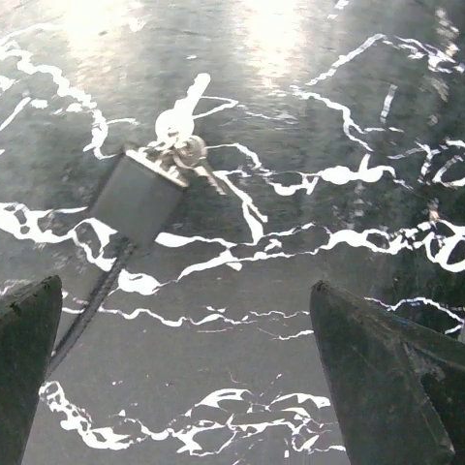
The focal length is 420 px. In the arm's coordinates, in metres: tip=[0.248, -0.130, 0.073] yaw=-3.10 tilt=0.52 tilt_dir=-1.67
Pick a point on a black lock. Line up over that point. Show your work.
Black lock: at (142, 188)
Spot straight below the gripper: (176, 230)
Error right in the image: about -0.015 m
Error up in the image: about 0.022 m
Image right, in the arm's axes = (cos(yaw), sin(yaw)) = (cos(-3.10), sin(-3.10)) = (-0.999, -0.042)
Image up, in the arm's axes = (-sin(yaw), cos(yaw)) = (0.042, -0.999)
Move = error right * image right + error up * image up = -0.015 * (-0.999, -0.042) + 0.022 * (0.042, -0.999) = (0.016, -0.021) m
New position = tip + move = (0.248, -0.130) + (0.016, -0.021) = (0.264, -0.151) m
Distance to move = sqrt(0.016^2 + (-0.021)^2) = 0.026 m
Lined up already (within 0.02 m)? 0.026 >= 0.02, so no
